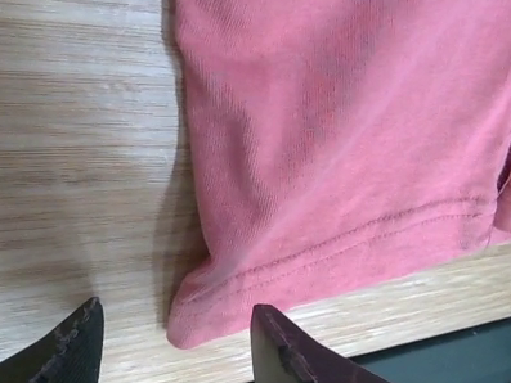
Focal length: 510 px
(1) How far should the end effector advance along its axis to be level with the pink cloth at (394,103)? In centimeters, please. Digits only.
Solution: 5.8
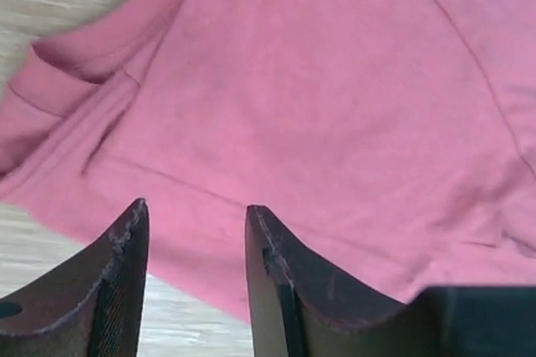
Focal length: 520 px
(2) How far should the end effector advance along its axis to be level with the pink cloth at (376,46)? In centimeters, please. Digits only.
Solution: 12.5
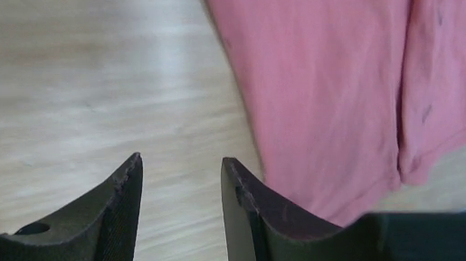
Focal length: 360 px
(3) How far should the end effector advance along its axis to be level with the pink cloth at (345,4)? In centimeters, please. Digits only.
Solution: 12.8
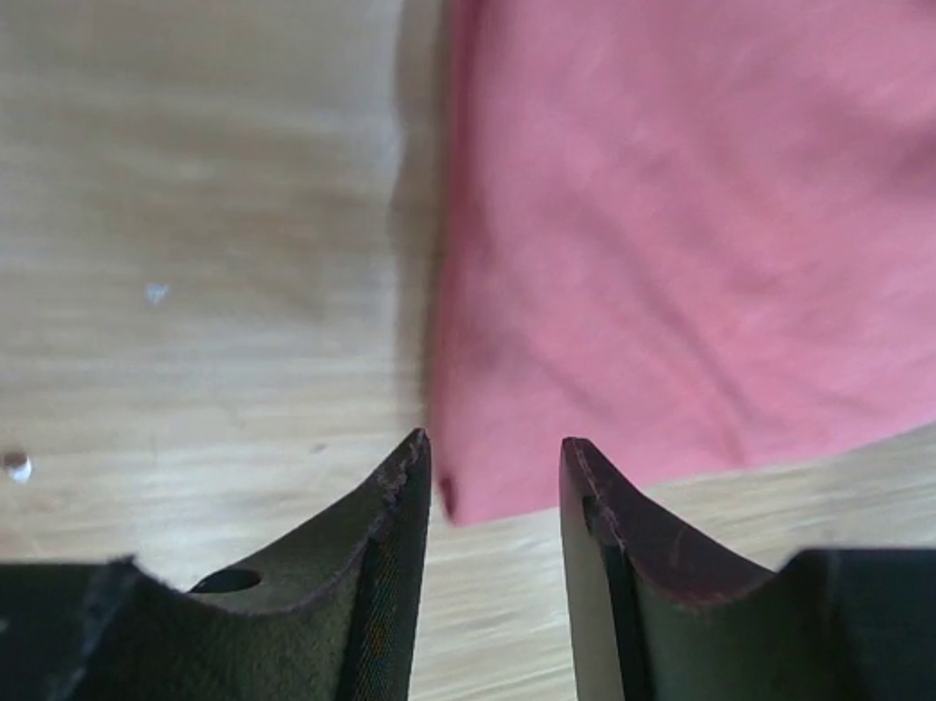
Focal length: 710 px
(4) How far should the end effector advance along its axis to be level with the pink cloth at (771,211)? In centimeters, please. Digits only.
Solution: 7.0
